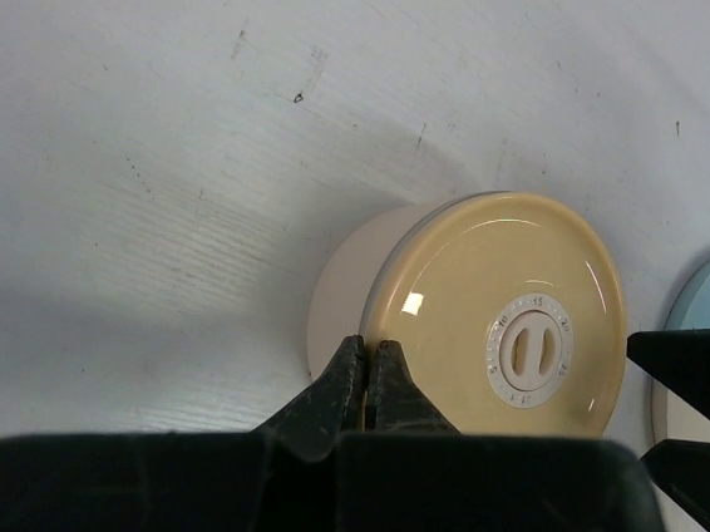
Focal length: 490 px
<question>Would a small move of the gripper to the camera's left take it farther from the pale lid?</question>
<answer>Yes</answer>
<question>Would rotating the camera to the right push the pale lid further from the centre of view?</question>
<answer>No</answer>
